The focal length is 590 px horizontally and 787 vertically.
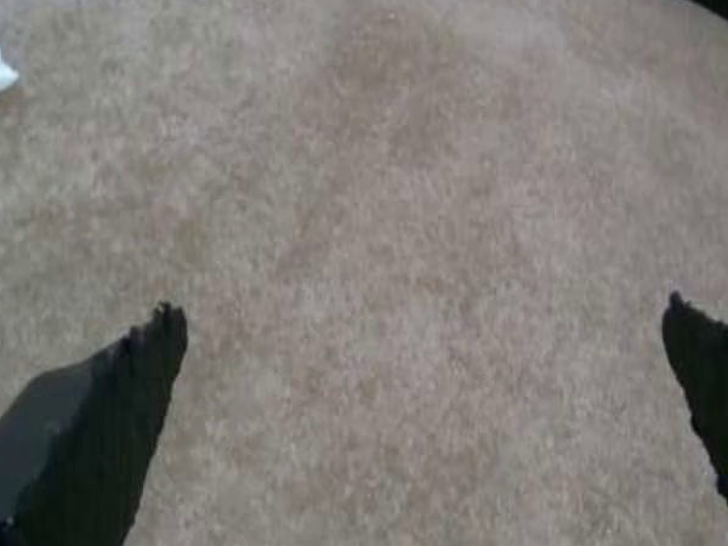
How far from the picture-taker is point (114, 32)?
1.545 feet

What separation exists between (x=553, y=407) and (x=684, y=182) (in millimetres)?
293

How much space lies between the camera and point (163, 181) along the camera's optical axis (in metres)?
0.394

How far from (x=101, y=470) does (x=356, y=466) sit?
23.1 centimetres

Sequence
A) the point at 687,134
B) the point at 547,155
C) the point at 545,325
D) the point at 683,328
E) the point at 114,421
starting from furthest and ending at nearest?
the point at 687,134 > the point at 547,155 > the point at 545,325 > the point at 683,328 > the point at 114,421

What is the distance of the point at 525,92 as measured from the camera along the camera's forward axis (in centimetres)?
57.5

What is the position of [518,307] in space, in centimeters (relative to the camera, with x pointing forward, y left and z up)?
(40.6, -10.7, -1.8)

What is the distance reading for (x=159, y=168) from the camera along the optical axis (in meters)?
0.401

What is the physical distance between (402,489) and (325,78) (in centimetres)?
29.1

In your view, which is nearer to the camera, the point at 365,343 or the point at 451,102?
the point at 365,343

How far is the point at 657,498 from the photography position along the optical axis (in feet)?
1.123

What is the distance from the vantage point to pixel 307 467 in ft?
0.996

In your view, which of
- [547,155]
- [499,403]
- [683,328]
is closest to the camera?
[683,328]

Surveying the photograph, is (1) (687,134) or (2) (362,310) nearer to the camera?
(2) (362,310)

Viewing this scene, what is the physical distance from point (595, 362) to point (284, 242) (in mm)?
217

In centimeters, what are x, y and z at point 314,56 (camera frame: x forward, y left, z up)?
(52.0, 4.2, 13.9)

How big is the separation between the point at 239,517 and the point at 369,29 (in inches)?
15.36

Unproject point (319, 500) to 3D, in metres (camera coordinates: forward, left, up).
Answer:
(0.295, 0.022, -0.087)

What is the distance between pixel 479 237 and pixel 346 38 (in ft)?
0.667

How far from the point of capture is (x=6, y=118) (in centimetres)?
39.3

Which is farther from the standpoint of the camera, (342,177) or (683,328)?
(342,177)

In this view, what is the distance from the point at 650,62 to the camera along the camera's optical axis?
0.683 meters

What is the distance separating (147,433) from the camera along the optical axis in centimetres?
10.5
